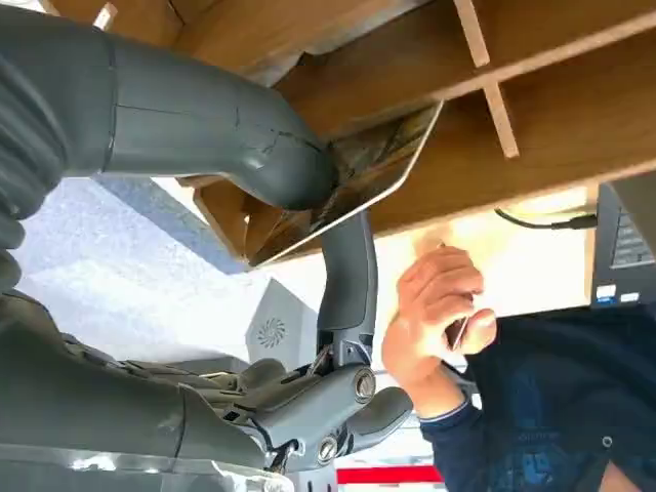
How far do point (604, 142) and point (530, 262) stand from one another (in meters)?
0.36

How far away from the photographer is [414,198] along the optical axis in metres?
0.13

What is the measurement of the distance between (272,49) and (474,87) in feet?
0.18

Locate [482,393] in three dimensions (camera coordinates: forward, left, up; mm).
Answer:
(694, -244, -232)

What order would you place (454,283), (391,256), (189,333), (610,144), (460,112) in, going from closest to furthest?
(610,144) < (460,112) < (454,283) < (391,256) < (189,333)

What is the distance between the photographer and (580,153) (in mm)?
113

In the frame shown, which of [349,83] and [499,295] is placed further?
[499,295]

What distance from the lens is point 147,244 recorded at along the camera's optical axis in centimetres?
198.7

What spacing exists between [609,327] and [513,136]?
27.60 inches

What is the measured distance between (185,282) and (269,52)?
2316mm

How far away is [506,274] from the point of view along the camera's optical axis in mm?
467

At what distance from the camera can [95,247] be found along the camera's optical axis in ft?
6.70

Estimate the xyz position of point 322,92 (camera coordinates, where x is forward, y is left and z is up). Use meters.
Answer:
(0.138, 0.002, 0.047)

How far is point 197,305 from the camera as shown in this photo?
2563 mm

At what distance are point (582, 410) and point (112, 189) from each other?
162.0 cm

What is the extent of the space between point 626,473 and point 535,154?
64.8 cm

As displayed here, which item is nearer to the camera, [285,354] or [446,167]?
[446,167]

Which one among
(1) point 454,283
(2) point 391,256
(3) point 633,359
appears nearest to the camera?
(1) point 454,283

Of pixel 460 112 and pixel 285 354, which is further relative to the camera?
pixel 285 354

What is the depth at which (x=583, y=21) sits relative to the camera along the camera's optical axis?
101 millimetres

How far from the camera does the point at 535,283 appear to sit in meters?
0.48

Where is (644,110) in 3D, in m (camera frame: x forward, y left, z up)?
(0.111, -0.080, 0.034)

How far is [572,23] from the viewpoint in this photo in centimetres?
10.2
